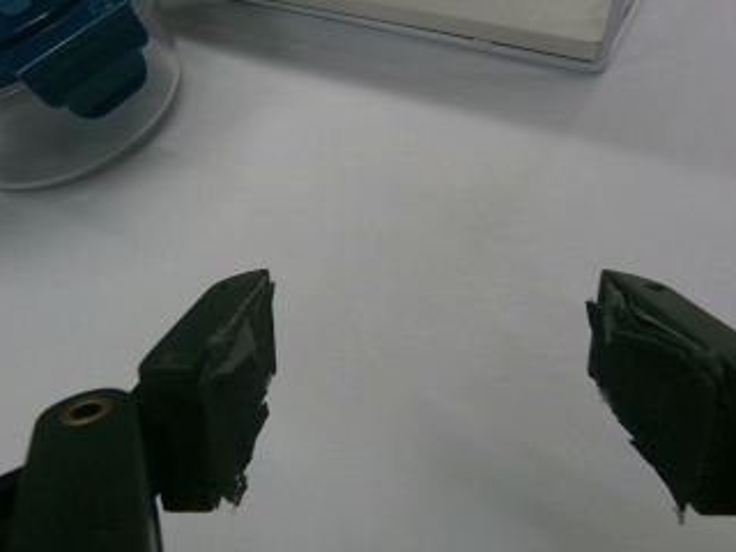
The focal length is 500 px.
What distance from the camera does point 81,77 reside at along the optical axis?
0.207 m

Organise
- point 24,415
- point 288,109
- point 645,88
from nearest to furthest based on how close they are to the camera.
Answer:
point 24,415 → point 645,88 → point 288,109

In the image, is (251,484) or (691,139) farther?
(691,139)

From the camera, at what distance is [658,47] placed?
0.751 ft

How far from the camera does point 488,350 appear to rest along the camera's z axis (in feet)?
0.547

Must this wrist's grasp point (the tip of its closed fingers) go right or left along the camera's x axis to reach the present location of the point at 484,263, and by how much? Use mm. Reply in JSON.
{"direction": "right", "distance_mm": 29}

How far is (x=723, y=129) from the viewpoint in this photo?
198mm

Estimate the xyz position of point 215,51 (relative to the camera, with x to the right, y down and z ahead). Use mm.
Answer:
(-86, -127, 286)

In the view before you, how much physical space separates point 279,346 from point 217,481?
4.35 inches

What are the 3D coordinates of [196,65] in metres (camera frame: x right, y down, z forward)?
(-0.095, -0.118, 0.282)

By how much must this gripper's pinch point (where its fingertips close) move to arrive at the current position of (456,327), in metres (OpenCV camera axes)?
(0.017, 0.012, 0.062)

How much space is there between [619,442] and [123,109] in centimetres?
26.2

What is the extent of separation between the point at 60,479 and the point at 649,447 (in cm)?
8.3

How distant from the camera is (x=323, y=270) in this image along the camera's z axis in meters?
0.195

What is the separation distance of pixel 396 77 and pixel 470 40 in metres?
0.041

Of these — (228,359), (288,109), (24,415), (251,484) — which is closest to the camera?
(228,359)

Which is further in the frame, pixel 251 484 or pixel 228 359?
pixel 251 484

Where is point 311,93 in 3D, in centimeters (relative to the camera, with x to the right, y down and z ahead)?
(-2.8, -9.2, 25.3)

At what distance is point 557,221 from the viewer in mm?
188

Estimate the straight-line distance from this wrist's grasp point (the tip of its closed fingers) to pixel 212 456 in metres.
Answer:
0.058

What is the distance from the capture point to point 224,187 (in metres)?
0.228

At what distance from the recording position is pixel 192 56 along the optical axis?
0.287 metres

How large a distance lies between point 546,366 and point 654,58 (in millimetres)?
164

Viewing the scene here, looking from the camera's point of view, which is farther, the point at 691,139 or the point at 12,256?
the point at 12,256

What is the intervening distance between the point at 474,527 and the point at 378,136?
6.44 inches

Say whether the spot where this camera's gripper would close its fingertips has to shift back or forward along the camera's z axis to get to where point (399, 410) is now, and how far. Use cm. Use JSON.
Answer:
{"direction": "forward", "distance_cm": 5.0}

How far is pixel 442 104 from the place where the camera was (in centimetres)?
23.2
